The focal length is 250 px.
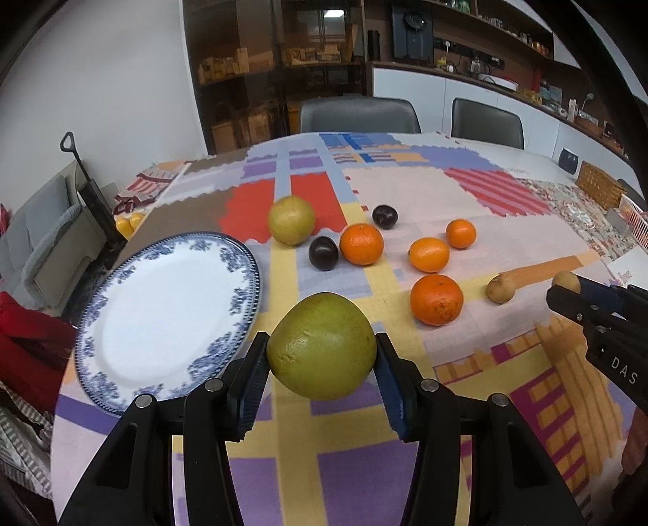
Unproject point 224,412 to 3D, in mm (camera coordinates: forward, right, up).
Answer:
(65, -30, -43)

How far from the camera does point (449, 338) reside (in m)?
0.166

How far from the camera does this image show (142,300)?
0.675ft

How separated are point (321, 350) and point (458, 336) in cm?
13.2

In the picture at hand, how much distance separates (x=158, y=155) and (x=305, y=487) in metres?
1.799

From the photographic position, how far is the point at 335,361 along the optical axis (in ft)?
0.291

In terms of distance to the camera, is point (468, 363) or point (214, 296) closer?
point (468, 363)

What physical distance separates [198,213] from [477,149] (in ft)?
2.224

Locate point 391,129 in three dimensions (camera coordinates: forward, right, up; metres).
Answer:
(0.617, 0.206, 0.427)

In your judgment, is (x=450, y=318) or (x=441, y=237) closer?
(x=450, y=318)

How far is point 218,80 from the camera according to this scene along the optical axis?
845mm

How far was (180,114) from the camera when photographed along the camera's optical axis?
1.097 meters

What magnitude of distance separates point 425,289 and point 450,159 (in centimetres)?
43.4

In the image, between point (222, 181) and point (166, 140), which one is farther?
point (166, 140)

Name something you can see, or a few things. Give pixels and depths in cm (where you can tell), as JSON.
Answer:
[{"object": "sofa", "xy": [45, 251]}, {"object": "white crate", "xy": [638, 221]}, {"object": "large green pear-like fruit", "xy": [322, 348], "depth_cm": 8.8}, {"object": "patchwork tablecloth", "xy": [405, 194], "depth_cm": 32.3}, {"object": "blue-and-white plate", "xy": [162, 316], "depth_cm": 19.2}, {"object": "wicker basket", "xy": [600, 188]}]

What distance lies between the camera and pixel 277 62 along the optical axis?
821 millimetres

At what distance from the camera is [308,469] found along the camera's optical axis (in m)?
0.112

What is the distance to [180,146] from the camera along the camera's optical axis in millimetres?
1242
